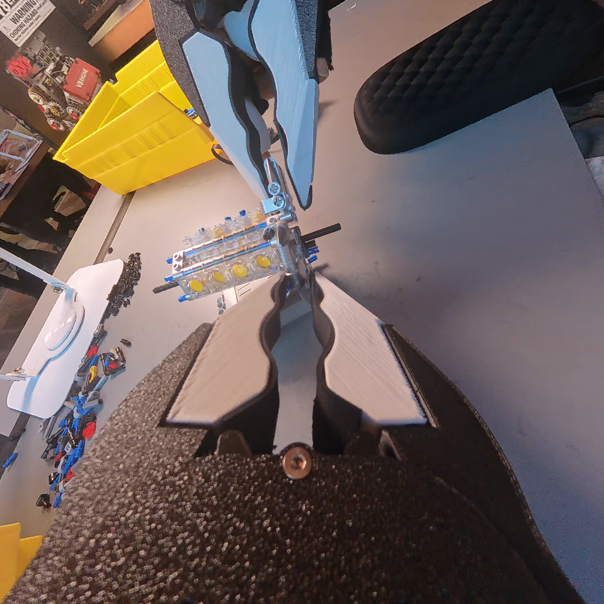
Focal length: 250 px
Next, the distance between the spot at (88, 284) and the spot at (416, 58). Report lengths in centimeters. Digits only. 52.0
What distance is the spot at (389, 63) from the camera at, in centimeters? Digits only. 26.2
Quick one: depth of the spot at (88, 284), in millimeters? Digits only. 402
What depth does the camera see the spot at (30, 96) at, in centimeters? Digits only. 43.9
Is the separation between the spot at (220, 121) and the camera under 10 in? Yes
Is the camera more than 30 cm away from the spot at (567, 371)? No
